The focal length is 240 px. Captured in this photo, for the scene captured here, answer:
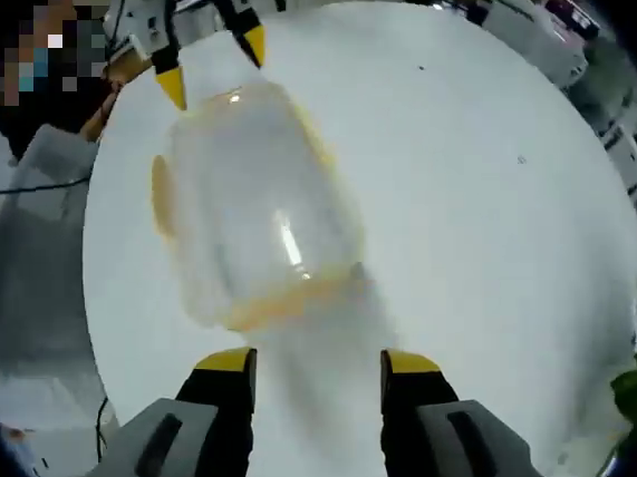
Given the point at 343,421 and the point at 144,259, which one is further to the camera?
the point at 144,259

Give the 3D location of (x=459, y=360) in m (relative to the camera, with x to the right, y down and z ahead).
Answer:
(0.116, 0.098, 0.149)

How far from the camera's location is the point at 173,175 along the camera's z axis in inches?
9.12

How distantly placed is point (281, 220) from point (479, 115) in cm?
30.0

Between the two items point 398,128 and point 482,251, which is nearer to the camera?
point 482,251

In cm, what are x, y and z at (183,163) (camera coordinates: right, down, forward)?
(-15.8, -9.1, 23.6)

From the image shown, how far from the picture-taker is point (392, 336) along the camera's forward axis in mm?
162

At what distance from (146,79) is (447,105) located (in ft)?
2.126

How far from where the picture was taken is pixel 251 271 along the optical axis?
187 millimetres

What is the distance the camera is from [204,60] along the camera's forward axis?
339mm

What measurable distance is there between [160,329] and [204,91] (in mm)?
339

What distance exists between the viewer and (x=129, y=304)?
184mm

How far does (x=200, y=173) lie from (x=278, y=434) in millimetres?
264

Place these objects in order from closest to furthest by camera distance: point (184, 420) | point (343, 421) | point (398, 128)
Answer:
point (184, 420) → point (343, 421) → point (398, 128)

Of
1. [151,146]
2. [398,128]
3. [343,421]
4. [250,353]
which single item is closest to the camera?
[250,353]

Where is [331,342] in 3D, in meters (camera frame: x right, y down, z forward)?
(0.010, 0.078, 0.164)

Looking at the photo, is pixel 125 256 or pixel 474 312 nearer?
pixel 474 312

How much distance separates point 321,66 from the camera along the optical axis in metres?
0.282

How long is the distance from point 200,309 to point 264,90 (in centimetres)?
27.8

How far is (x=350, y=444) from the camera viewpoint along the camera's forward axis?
133mm

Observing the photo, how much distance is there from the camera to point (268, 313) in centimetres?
17.5

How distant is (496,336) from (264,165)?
0.893 ft

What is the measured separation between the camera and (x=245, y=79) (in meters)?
0.285
